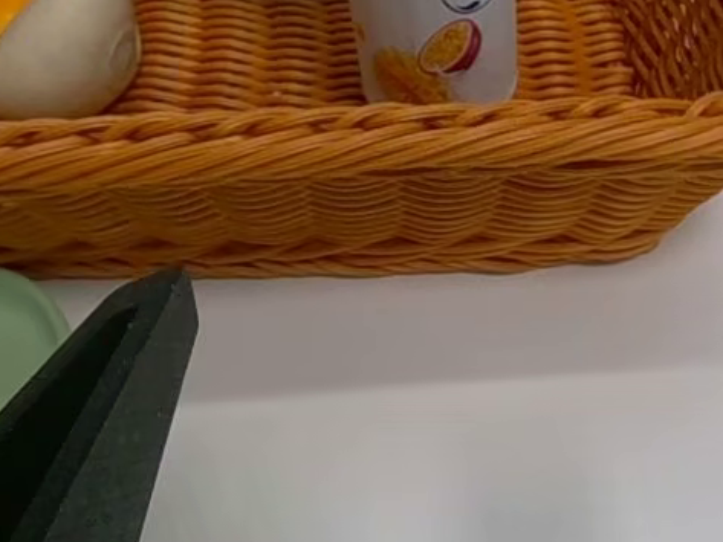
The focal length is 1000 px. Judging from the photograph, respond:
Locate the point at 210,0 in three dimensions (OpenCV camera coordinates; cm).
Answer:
(-5.6, -10.2, 39.6)

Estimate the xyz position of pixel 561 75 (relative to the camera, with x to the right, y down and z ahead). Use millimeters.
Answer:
(74, -71, 363)

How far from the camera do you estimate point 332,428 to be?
29.1 centimetres

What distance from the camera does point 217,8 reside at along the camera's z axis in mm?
393

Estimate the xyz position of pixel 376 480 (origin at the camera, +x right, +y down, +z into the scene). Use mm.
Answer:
(5, 59, 279)

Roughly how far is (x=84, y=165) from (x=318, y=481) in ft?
0.35

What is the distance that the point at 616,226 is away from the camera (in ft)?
0.95

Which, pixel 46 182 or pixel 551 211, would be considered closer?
pixel 46 182

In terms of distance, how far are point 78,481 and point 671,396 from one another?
23.4 cm

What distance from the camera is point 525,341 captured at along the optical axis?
0.31 metres

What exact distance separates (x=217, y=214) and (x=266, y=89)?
0.10 m

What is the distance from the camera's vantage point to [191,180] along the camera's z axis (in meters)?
0.24

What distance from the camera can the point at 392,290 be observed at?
0.32 m

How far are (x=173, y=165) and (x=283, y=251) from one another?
8.7cm

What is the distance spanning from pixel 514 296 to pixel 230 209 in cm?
9.8

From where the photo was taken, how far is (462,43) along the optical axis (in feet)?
0.98

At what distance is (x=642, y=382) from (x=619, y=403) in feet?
0.04

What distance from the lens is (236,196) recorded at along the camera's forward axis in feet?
0.86

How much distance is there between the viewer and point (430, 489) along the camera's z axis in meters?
0.28
